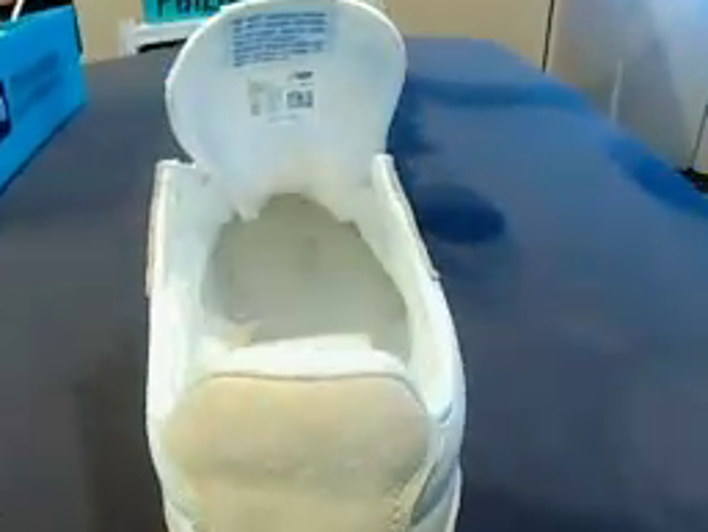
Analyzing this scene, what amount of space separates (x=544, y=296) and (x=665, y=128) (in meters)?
2.370

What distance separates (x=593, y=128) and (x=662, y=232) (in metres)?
0.242

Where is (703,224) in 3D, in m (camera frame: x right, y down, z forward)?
(0.282, -0.046, 0.415)

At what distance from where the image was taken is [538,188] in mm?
448

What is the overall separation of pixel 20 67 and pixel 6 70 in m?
0.032

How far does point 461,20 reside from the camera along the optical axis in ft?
6.757

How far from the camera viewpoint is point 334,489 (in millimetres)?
101

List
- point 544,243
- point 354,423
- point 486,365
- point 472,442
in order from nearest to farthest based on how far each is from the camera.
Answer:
1. point 354,423
2. point 472,442
3. point 486,365
4. point 544,243

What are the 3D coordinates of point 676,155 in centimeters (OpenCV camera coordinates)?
(142.3, -55.8, 231.5)

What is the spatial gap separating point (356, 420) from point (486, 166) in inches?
16.28

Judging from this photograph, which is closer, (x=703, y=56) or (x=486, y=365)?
(x=486, y=365)

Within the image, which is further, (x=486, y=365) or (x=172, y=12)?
(x=172, y=12)

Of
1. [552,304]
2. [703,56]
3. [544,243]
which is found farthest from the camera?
[703,56]

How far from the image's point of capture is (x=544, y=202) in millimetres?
428

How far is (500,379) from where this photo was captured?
26.4 centimetres

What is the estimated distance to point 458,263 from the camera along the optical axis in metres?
0.351

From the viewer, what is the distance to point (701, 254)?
1.225 ft

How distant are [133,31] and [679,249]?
1.708 meters

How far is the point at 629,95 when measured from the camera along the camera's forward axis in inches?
85.39

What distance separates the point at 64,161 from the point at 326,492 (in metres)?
0.524

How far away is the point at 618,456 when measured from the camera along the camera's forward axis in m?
0.224

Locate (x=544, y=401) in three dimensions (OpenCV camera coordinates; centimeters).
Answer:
(8.7, 6.0, 25.2)

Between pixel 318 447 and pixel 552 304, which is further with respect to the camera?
pixel 552 304
